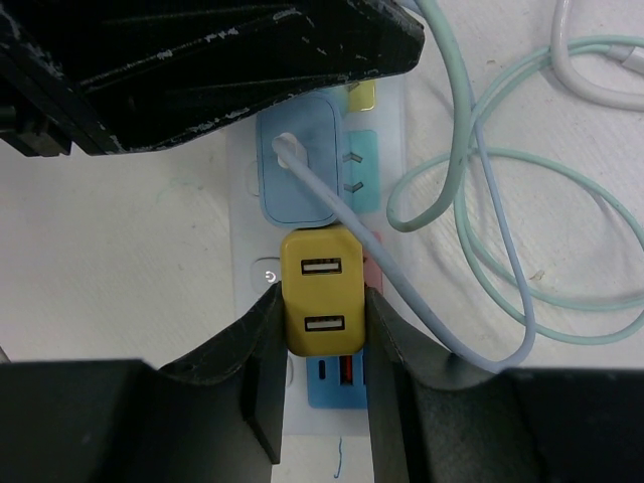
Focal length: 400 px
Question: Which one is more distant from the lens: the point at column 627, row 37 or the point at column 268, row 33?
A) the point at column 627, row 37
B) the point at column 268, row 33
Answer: A) the point at column 627, row 37

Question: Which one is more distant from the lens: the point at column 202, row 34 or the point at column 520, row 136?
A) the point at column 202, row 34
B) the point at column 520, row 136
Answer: B) the point at column 520, row 136

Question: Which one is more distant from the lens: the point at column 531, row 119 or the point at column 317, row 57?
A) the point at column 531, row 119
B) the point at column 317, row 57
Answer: A) the point at column 531, row 119

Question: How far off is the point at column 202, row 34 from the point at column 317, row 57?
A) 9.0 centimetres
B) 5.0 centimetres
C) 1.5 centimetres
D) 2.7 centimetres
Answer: D) 2.7 centimetres

